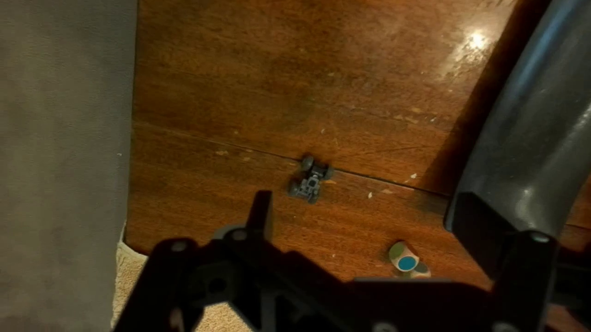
The distance from the wooden table at (221, 83) to the black tray at (540, 129) is 241 mm.
The blue-and-green-dotted block at (403, 257) sits 300 mm from the camera.
The distance from the surface at (131, 67) to the blue-and-green-dotted block at (403, 257) is 989 mm.
Comparing how far the black tray at (540, 129) and the surface at (18, 221) are from the camera, the nearer is the black tray at (540, 129).
When the surface at (408, 195) and the wooden table at (221, 83) are compared by distance to the camera, the closer is the wooden table at (221, 83).
When the four-wheeled toy car at (310, 180) and the surface at (112, 100) are compared by distance to the camera, the closer is the four-wheeled toy car at (310, 180).
Of the surface at (131, 67) and the surface at (261, 203), the camera is farther from the surface at (131, 67).
The camera sees the surface at (59, 48) at a depth of 978 mm.
